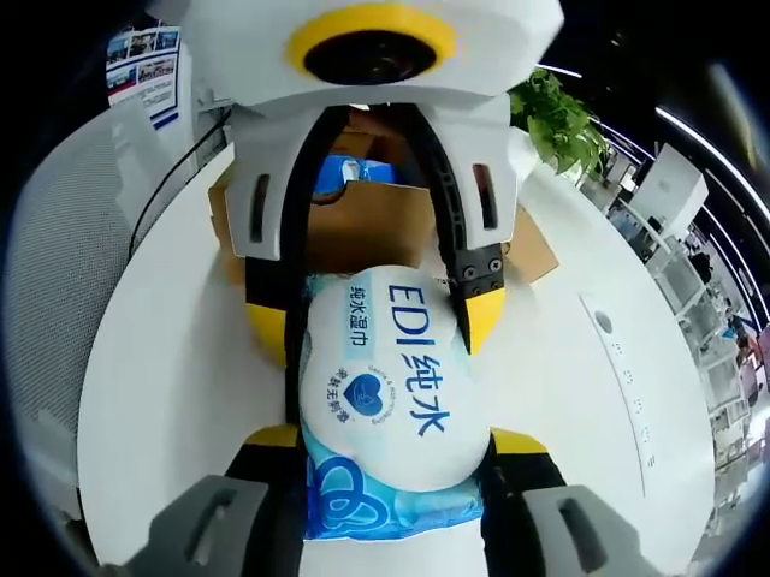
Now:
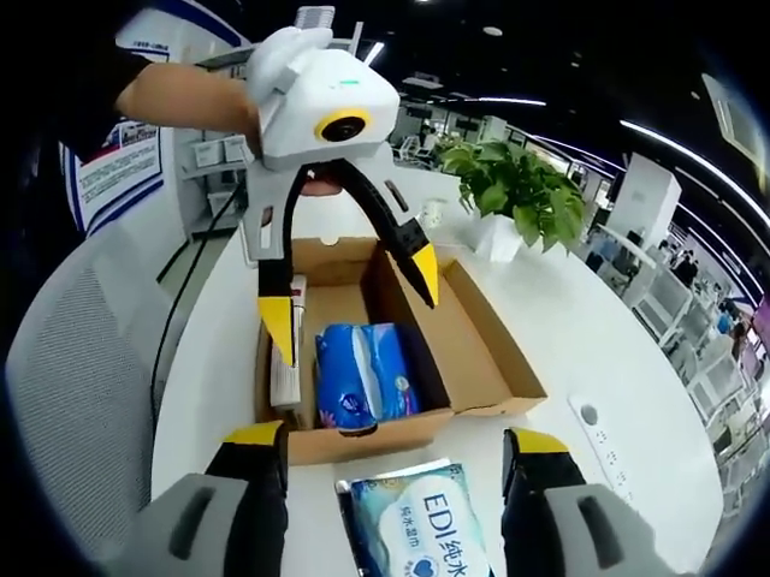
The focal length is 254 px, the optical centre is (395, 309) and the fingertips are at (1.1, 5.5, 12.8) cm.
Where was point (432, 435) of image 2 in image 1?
[418, 248]
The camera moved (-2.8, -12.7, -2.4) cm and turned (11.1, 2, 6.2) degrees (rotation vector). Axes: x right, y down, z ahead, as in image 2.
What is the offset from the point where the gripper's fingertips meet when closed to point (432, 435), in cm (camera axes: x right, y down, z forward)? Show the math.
Same point in image 1: (418, 248)
Lens distortion: too large to triangulate
Depth by eye: about 21.3 cm
Right of the camera: about 3.4 cm
Down from the camera: about 11.6 cm
Offset = (right, down, depth) - fingertips = (3.4, 11.6, 21.3) - (1.1, 5.5, 12.8) = (2.3, 6.1, 8.5) cm
Between the fingers? no
